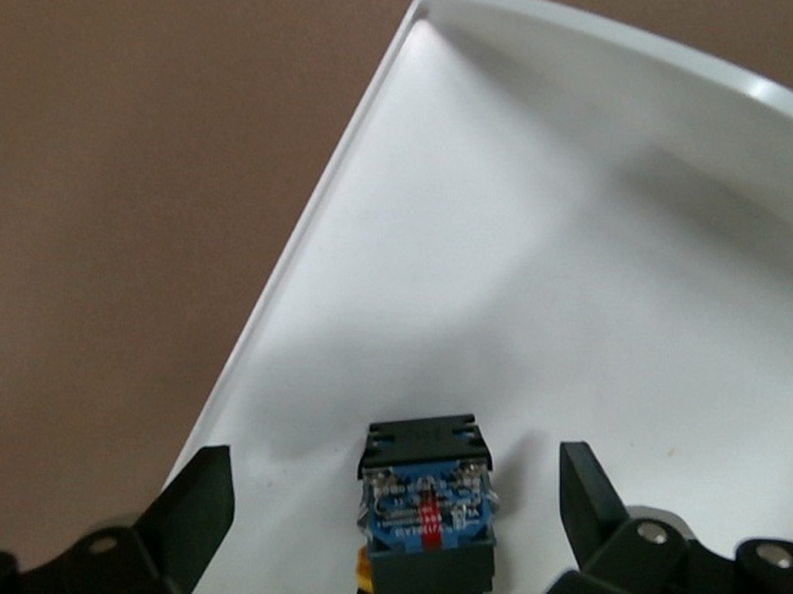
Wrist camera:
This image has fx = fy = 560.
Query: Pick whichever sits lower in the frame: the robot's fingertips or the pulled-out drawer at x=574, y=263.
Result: the robot's fingertips
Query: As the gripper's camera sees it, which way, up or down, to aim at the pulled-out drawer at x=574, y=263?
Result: up
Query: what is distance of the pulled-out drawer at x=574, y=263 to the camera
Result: 16.8 centimeters
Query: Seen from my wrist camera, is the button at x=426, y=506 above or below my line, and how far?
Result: down by 0.4 centimeters
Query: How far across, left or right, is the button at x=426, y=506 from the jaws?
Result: right by 0.9 centimeters
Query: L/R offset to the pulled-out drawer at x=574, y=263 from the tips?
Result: right by 5.4 centimeters
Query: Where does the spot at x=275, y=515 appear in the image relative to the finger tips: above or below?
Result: below
